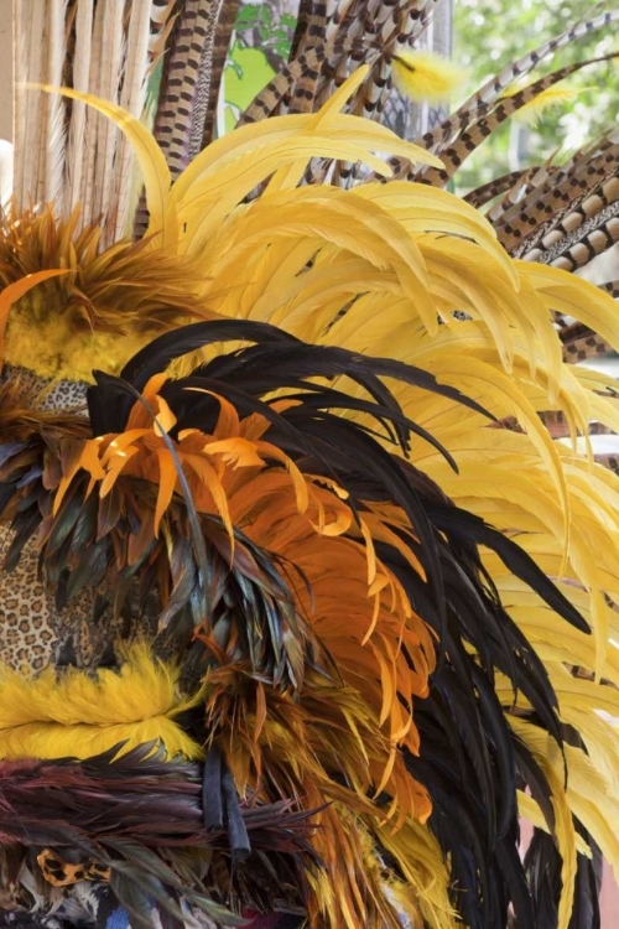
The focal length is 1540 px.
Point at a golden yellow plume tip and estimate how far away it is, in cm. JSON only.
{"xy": [544, 102], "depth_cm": 203.9}
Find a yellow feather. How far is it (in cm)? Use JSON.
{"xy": [144, 160], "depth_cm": 167.2}
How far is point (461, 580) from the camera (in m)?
1.633
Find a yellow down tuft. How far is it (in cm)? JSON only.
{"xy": [426, 76], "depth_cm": 204.4}
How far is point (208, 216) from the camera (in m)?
1.689
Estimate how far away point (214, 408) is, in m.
1.601
